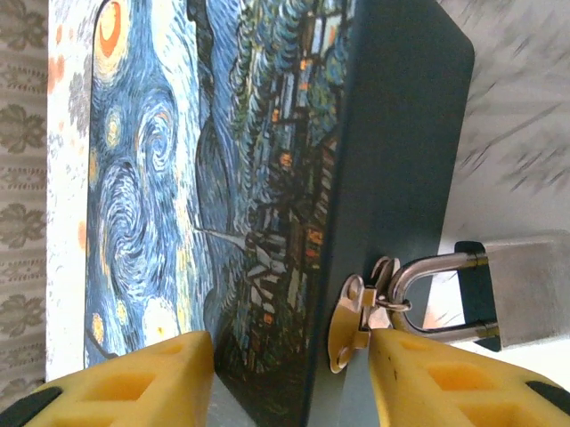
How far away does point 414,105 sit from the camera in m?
0.085

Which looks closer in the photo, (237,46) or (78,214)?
(237,46)

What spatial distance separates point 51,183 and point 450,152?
49.8cm

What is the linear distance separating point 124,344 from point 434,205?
0.404 ft

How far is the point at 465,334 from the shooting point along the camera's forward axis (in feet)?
0.305

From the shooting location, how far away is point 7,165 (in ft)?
1.619

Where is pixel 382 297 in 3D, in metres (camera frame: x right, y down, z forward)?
(0.023, 0.021, 0.086)

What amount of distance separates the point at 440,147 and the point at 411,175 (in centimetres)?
2.3

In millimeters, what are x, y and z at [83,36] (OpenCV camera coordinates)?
(-211, -182, 354)

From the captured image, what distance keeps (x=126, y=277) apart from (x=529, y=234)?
0.137 m

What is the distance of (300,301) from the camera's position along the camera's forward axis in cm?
7.0

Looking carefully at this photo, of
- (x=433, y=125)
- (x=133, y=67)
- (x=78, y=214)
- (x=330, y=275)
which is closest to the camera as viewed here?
(x=330, y=275)

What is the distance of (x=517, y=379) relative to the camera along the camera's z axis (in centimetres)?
6.3

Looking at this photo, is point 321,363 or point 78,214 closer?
point 321,363

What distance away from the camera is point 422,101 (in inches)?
3.50

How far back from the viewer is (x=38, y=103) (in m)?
0.507

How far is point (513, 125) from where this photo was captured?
0.355 ft

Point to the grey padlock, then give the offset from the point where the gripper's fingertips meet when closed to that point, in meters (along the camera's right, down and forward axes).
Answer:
[534,289], offset (0.070, -0.014, 0.006)
